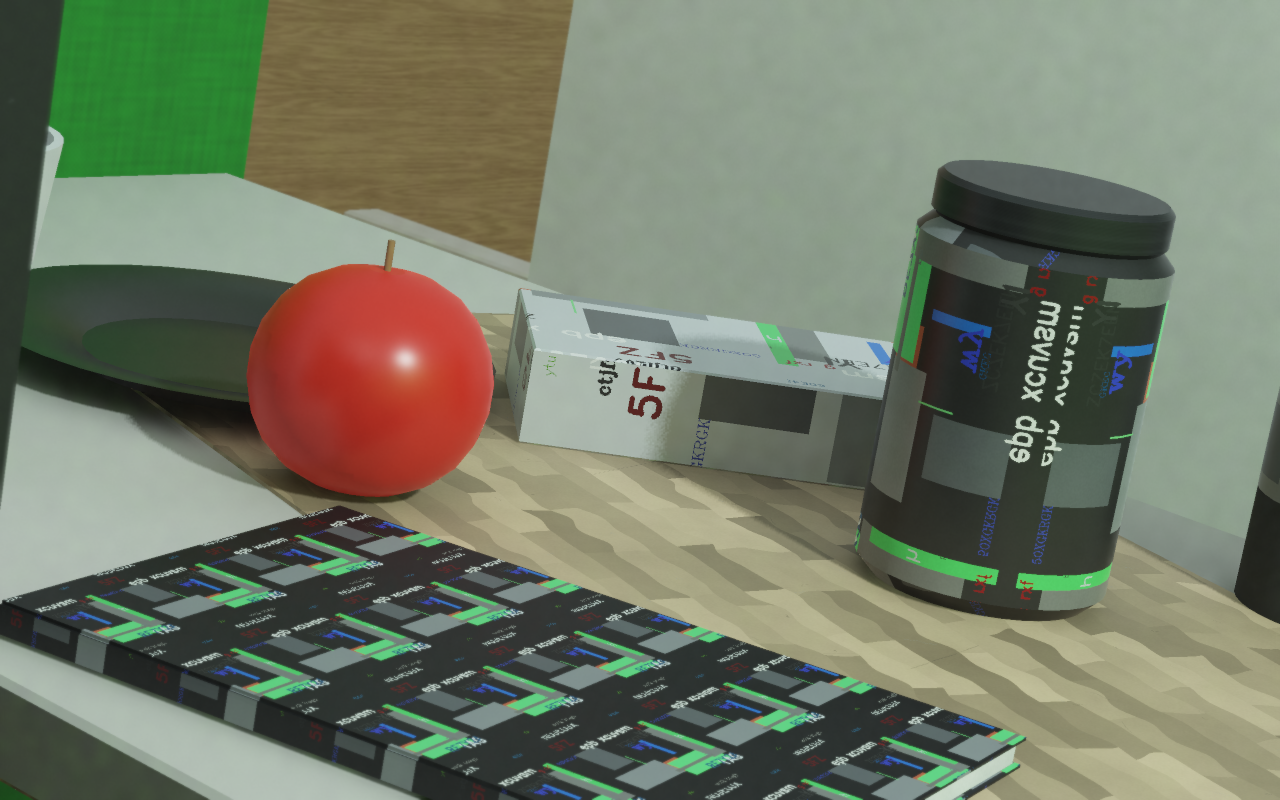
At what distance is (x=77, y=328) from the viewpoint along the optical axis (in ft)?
3.91

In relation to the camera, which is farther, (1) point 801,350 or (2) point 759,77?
(2) point 759,77

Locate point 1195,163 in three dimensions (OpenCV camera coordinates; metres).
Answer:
(0.263, -0.112, 1.507)

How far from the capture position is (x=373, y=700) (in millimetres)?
845

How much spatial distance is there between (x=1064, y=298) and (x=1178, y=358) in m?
0.52

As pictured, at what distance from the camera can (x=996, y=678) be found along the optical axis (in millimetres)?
986

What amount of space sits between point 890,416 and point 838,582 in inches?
2.28

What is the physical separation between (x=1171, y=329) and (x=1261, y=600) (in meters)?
0.43

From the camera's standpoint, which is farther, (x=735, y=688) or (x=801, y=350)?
(x=801, y=350)

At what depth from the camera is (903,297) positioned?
1060 mm

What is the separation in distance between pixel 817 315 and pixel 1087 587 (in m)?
0.62

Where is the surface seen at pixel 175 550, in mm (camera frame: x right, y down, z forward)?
(-143, 46, 975)

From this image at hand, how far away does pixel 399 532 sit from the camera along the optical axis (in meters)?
1.00

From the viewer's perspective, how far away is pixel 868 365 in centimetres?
121.8

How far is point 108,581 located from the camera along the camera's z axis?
0.90 metres

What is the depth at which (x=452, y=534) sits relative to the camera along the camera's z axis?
1036mm

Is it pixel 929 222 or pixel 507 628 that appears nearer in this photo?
pixel 507 628

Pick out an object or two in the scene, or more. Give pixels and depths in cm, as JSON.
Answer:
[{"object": "box", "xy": [694, 389], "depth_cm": 116.1}]
